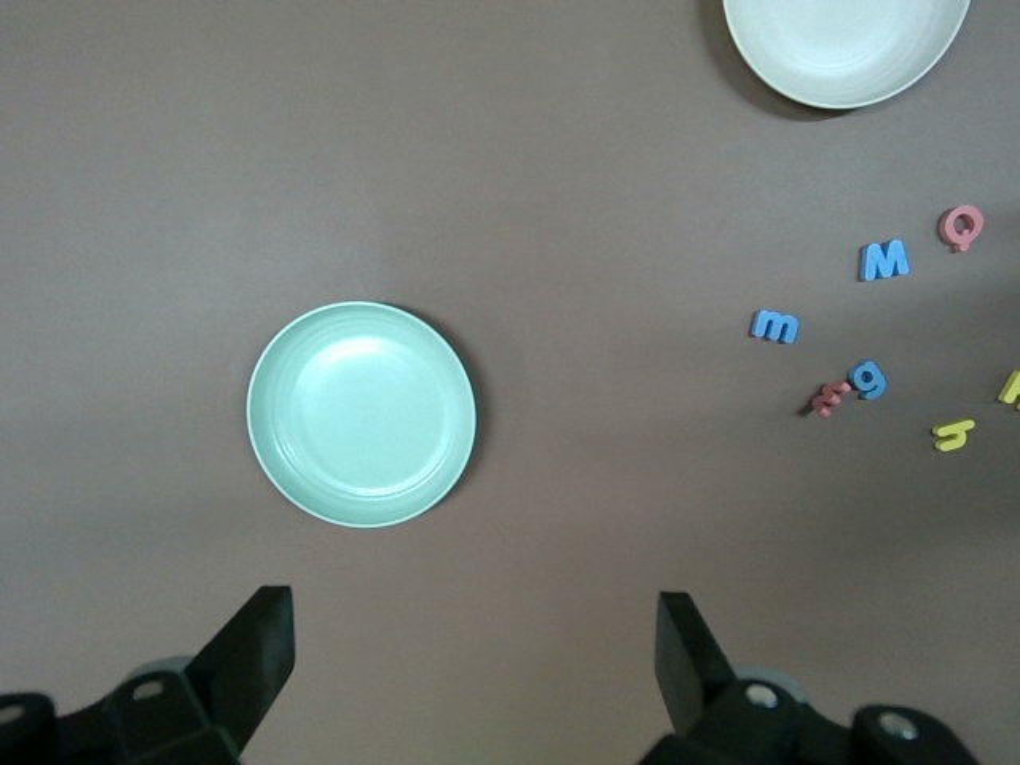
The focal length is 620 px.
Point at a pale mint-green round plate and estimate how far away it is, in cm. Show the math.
Location: (359, 391)
Edge pixels: (247, 414), (475, 414)
Size in pixels = 475 - 247 = 228 px
Physical size ≈ 19.9 cm
Depth = focal length * physical size / size in pixels = 620 * 19.9 / 228 = 54.1 cm
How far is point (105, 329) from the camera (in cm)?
54.7
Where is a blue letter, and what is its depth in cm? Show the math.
Location: (883, 262)
Edge pixels: (861, 264), (905, 256)
Size in pixels = sqrt((905 - 861)^2 + (264 - 256)^2) = 45 px
Physical size ≈ 3.9 cm
Depth = focal length * physical size / size in pixels = 620 * 3.9 / 45 = 53.7 cm
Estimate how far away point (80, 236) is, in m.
0.54
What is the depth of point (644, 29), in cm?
51.3
